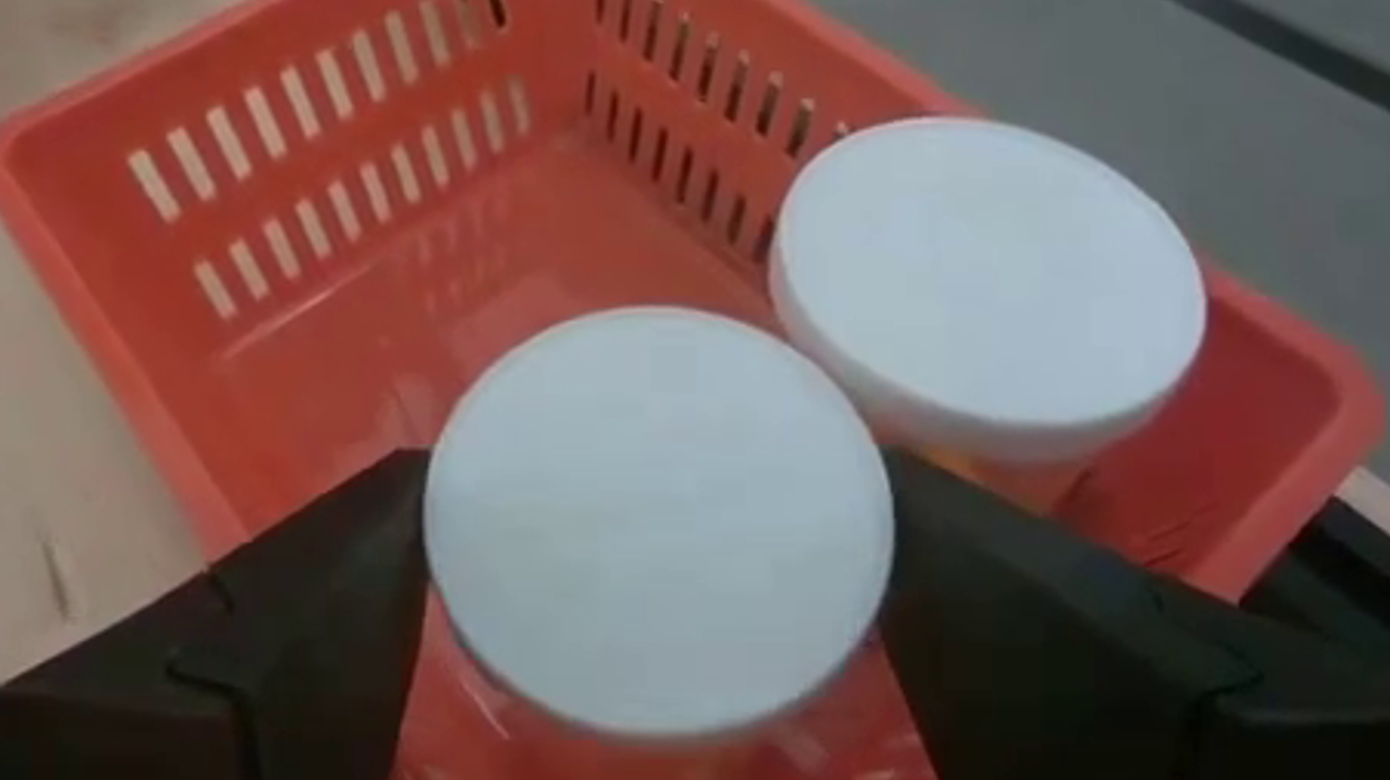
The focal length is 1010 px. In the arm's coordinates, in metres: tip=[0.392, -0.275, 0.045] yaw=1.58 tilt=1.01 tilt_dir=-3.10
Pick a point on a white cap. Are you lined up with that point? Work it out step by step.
White cap: pixel (654, 488)
Going straight down, the gripper lands at: (648, 485)
Error right in the picture ≈ 0.000 m
Error up in the picture ≈ -0.008 m
Picture right, in the arm's axes = (cos(yaw), sin(yaw)) = (cos(1.58), sin(1.58)) = (-0.009, 1.000)
Picture up, in the arm's axes = (-sin(yaw), cos(yaw)) = (-1.000, -0.009)
Move = error right · picture right + error up · picture up = 0.000 · (-0.009, 1.000) + (-0.008) · (-1.000, -0.009) = (0.008, 0.000) m
Target = tip + move = (0.392, -0.275) + (0.008, 0.000) = (0.400, -0.275) m
Length of the move = √(0.008² + 0.000²) = 0.008 m
Lined up (within 0.02 m)? 0.008 < 0.02, so yes
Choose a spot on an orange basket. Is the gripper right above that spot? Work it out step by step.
Orange basket: pixel (470, 143)
Going straight down, the gripper lands at: (648, 485)
Error right in the picture ≈ -0.029 m
Error up in the picture ≈ 0.097 m
Picture right, in the arm's axes = (cos(yaw), sin(yaw)) = (cos(1.58), sin(1.58)) = (-0.009, 1.000)
Picture up, in the arm's axes = (-sin(yaw), cos(yaw)) = (-1.000, -0.009)
Move = error right · picture right + error up · picture up = -0.029 · (-0.009, 1.000) + 0.097 · (-1.000, -0.009) = (-0.097, -0.030) m
Target = tip + move = (0.392, -0.275) + (-0.097, -0.030) = (0.295, -0.305) m
Length of the move = √((-0.097)² + (-0.030)²) = 0.102 m
Lined up (within 0.02 m)? 0.102 ≥ 0.02, so no
